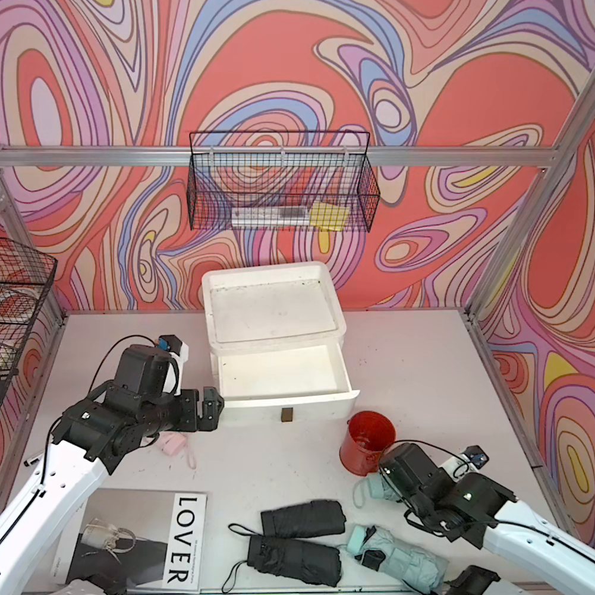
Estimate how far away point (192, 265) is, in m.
1.153
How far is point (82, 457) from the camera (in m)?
0.474
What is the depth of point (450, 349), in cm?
114.6
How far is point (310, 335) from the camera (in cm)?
85.7
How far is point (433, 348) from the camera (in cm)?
114.4
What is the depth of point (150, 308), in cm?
125.1
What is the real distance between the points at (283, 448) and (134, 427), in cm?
51.0
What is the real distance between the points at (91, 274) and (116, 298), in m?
0.098
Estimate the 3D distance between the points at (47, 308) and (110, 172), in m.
0.449
